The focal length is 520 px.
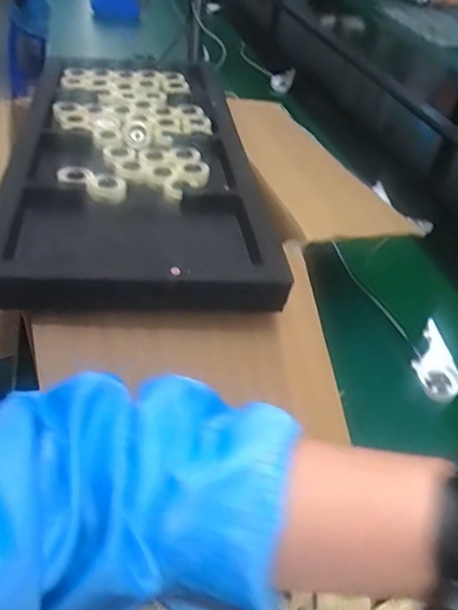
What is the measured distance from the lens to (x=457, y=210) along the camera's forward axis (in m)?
2.338

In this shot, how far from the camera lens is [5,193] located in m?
0.419

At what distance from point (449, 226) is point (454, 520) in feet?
8.070

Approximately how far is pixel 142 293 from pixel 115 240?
0.087m

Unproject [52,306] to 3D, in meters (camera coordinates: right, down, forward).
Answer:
(-0.127, 0.001, 0.370)

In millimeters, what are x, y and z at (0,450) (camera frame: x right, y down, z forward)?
(-93, 59, 209)

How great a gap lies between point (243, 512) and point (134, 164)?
0.414 meters

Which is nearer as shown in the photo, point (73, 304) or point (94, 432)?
point (94, 432)

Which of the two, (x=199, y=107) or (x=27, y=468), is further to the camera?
(x=199, y=107)

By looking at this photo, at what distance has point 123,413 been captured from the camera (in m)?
0.237

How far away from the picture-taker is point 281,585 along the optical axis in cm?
23.8

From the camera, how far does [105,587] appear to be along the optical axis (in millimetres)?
219

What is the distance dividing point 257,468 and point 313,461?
0.086 feet

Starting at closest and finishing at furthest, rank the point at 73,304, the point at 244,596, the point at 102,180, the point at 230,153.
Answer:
1. the point at 244,596
2. the point at 73,304
3. the point at 102,180
4. the point at 230,153

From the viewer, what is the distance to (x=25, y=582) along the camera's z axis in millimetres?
180

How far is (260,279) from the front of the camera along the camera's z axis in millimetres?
370

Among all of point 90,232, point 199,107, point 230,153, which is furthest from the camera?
point 199,107

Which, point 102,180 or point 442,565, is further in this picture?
point 102,180

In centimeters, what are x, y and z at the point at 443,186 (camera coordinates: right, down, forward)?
(92.0, -50.7, 227.3)

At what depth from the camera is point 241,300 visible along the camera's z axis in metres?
0.379

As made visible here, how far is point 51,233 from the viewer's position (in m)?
0.420

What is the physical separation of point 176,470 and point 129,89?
2.184 feet

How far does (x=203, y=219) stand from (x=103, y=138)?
20.6cm
